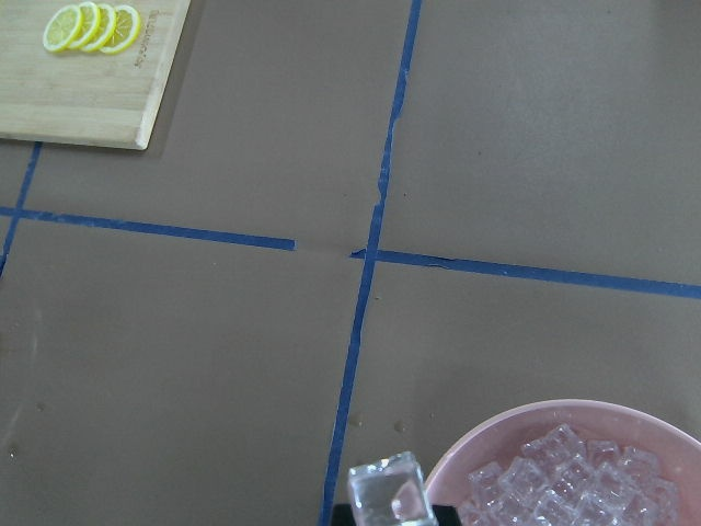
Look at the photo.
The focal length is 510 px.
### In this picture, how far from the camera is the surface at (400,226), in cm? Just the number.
44.7

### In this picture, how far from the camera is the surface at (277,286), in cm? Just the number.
45.9

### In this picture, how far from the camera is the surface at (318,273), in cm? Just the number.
45.4

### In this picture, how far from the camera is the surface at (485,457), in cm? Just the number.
35.0

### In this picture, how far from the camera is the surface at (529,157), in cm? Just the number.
43.4

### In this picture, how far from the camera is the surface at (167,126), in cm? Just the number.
53.2

